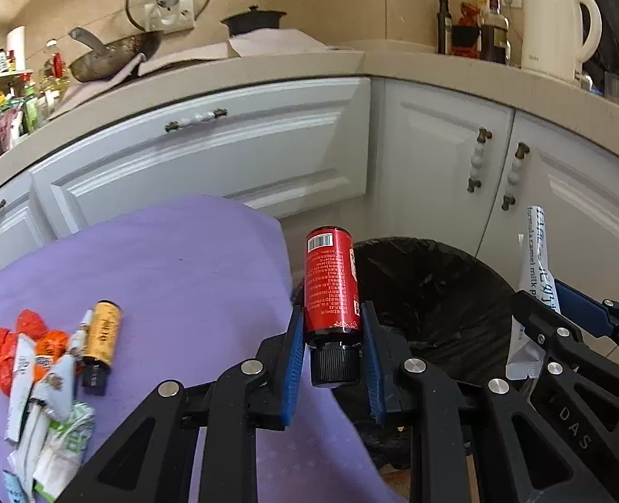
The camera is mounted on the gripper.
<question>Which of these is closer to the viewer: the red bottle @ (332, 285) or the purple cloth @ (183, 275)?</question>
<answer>The nearer one is the red bottle.</answer>
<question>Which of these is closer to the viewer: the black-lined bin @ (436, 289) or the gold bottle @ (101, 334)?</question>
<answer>The nearer one is the gold bottle.</answer>
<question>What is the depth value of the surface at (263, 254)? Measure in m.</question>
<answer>Approximately 0.238 m.</answer>
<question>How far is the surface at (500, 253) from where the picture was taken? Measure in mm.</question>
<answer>The camera is 416 mm from the surface at (500, 253).</answer>
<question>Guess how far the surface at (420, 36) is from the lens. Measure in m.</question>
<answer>The depth is 0.592 m.</answer>
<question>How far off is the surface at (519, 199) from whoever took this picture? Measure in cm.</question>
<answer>Maybe 34.6 cm.</answer>
